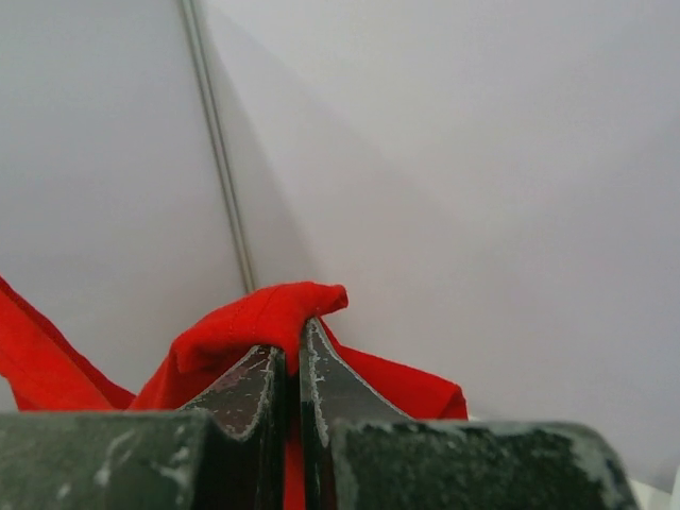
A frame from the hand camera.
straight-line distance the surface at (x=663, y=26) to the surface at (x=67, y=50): 91.7 cm
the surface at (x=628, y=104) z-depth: 61.8 cm
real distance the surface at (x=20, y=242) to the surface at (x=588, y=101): 94.8 cm
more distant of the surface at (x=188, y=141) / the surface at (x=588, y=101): the surface at (x=188, y=141)
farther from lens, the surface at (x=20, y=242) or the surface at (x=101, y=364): the surface at (x=101, y=364)
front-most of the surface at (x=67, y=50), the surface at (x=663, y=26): the surface at (x=663, y=26)
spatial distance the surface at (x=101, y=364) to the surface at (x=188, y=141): 53.7 cm
